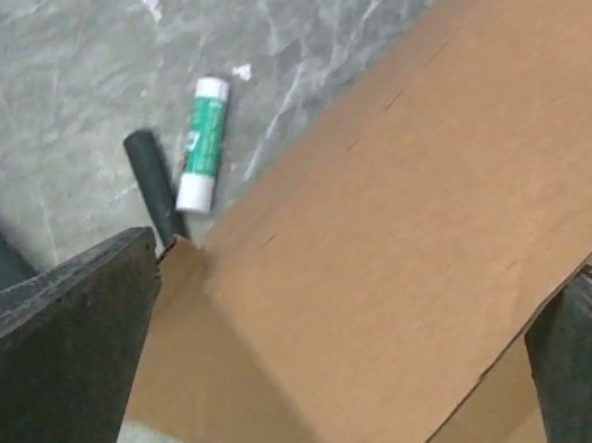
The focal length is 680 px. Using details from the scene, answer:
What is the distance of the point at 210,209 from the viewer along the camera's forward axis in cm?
41.5

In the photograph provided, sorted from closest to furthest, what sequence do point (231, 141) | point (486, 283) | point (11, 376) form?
1. point (11, 376)
2. point (486, 283)
3. point (231, 141)

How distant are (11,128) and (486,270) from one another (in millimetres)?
381

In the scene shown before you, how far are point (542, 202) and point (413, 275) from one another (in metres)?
0.029

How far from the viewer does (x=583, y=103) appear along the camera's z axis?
0.415 feet

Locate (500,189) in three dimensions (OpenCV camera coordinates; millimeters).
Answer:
(41, -6, 130)

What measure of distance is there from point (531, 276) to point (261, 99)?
12.77 inches

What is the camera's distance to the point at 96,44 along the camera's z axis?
438 millimetres

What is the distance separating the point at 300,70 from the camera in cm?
42.6

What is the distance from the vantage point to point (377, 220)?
5.68 inches

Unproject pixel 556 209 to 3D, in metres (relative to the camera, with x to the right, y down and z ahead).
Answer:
(0.049, -0.002, 0.121)

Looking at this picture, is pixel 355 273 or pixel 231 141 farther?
pixel 231 141

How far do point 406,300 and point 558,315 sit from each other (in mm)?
29

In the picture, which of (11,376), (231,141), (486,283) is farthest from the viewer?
(231,141)

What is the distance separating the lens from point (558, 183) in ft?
0.405

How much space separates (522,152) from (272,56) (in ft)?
1.042

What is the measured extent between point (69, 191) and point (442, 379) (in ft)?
1.144

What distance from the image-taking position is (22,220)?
0.426 m

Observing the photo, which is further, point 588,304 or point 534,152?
point 534,152

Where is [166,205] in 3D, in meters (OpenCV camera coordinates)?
(-0.075, -0.011, 0.408)

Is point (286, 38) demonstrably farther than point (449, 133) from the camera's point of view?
Yes

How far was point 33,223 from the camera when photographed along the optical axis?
0.425 m

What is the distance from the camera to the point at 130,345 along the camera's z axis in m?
0.140
